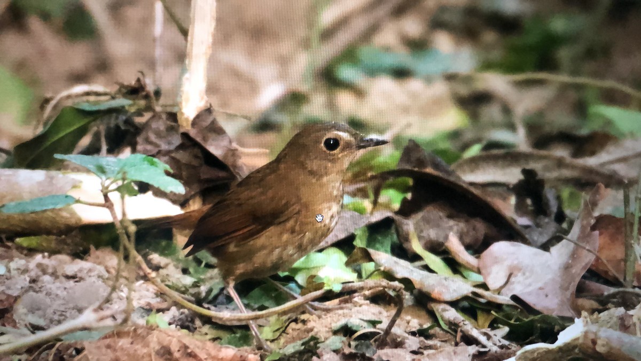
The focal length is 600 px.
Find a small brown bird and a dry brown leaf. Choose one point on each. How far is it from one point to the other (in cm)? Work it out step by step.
Small brown bird: at (278, 207), depth ≈ 29.3 cm
Dry brown leaf: at (153, 347), depth ≈ 26.2 cm
Gap in the image plane ≈ 8.0 cm
Depth gap = 29.3 − 26.2 = 3.1 cm
Straight-line distance = √(gap in the image plane² + depth gap²) = √(8.0² + 3.1²) = 8.6 cm
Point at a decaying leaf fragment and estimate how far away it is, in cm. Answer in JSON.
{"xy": [535, 162], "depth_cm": 38.5}
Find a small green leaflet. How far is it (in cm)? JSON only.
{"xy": [129, 169], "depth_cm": 26.0}
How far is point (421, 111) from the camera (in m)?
0.36
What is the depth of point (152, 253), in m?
0.28
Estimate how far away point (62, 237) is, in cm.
28.7
